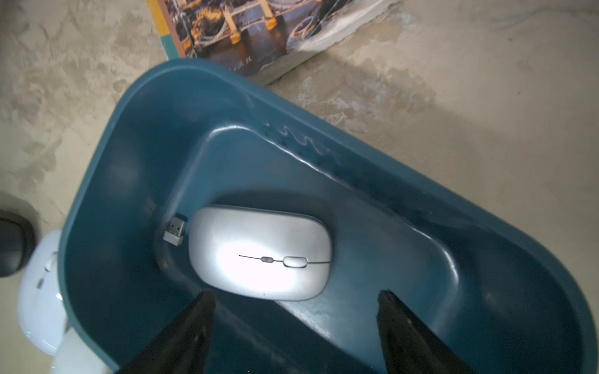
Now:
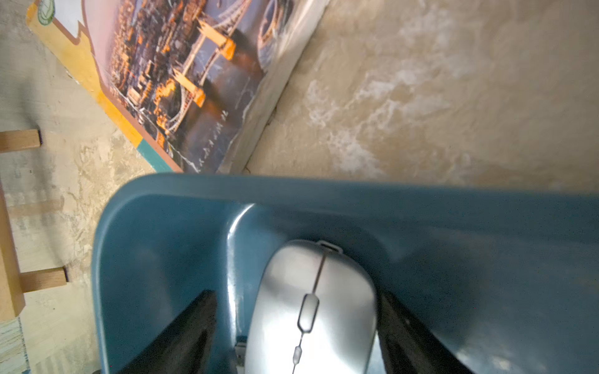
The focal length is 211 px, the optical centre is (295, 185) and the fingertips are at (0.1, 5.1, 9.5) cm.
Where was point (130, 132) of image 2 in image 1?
[160, 22]
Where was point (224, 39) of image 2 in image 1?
[271, 15]
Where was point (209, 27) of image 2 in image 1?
[265, 1]
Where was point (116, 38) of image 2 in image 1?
out of view
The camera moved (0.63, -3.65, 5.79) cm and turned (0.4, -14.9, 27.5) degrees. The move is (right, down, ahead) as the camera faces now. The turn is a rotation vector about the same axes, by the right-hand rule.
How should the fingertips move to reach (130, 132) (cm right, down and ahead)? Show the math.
In image 1: (160, 22)
Lens distortion: small, but non-square pixels can throw off triangulation
Estimated depth ≈ 15.3 cm
Right of the camera ≈ -12.0 cm
Down from the camera ≈ -3.5 cm
From the fingertips = (right, down, depth) − fingertips = (-12.0, -3.5, 15.3) − (0.1, 5.1, 9.5) = (-12.1, -8.6, 5.8) cm
Between the fingers? no
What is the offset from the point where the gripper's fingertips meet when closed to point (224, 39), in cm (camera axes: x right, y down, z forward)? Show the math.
In image 1: (271, 15)
Lens distortion: small, but non-square pixels can throw off triangulation
Estimated depth ≈ 10.9 cm
Right of the camera ≈ -3.7 cm
Down from the camera ≈ -7.0 cm
From the fingertips = (right, down, depth) − fingertips = (-3.7, -7.0, 10.9) − (0.1, 5.1, 9.5) = (-3.8, -12.1, 1.4) cm
Between the fingers? no
